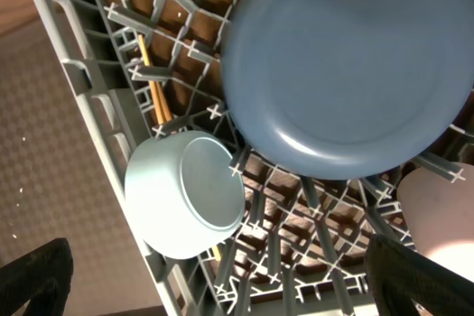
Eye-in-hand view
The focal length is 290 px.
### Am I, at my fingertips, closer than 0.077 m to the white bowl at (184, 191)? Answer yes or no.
No

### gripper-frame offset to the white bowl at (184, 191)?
Left by 0.025 m, then down by 0.048 m, then forward by 0.118 m

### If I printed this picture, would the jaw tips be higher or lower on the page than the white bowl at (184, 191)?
Lower

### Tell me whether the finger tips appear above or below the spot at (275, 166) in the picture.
Below

